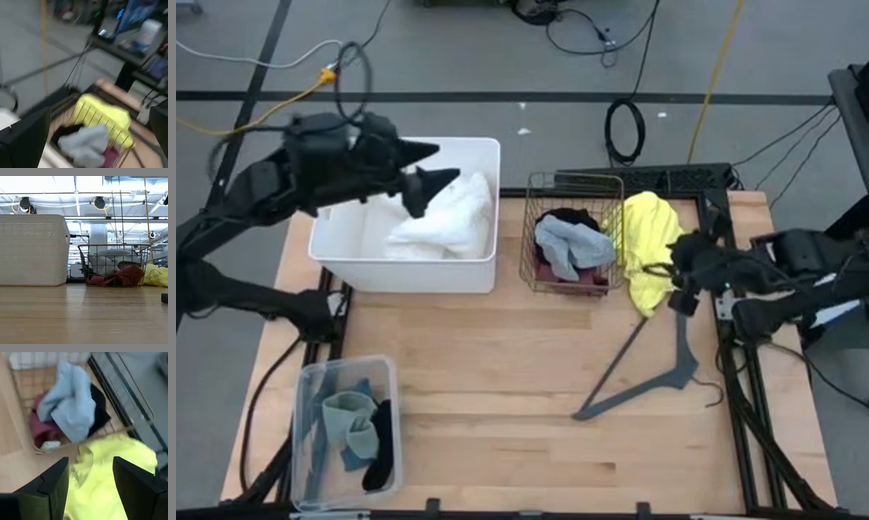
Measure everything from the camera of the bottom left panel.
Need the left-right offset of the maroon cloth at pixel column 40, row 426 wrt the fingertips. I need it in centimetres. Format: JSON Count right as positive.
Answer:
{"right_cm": -8.5}
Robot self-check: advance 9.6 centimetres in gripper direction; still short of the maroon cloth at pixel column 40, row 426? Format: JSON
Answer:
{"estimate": true}
